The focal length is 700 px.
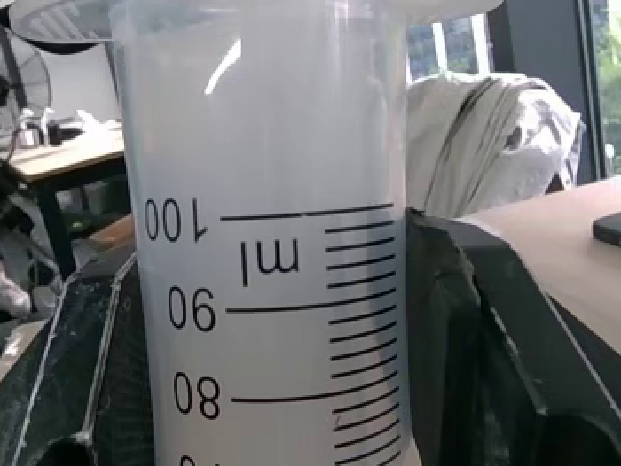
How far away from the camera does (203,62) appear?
7.4 cm

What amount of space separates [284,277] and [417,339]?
18mm

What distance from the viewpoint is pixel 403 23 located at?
8.4cm

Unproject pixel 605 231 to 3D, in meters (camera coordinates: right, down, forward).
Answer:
(0.190, -0.002, 0.492)

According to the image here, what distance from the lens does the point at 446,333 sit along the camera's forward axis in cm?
7.4

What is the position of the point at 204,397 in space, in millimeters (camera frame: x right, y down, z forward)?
(-12, 19, 79)

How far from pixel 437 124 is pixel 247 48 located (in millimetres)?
901

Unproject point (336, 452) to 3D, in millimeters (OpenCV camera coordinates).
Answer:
(3, 25, 81)

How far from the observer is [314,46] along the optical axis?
74mm

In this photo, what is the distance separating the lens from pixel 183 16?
0.07 m

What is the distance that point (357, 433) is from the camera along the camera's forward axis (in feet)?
0.27

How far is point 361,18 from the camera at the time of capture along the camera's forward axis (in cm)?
7.7

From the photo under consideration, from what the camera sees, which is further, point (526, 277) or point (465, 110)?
point (465, 110)

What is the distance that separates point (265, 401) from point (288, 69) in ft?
0.12

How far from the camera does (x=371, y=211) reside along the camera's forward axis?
0.08m

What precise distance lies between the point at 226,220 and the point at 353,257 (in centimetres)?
1.5

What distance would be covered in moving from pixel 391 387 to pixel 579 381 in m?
0.02

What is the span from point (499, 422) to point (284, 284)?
25mm

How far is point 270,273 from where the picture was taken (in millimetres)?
76

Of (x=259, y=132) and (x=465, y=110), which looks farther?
(x=465, y=110)
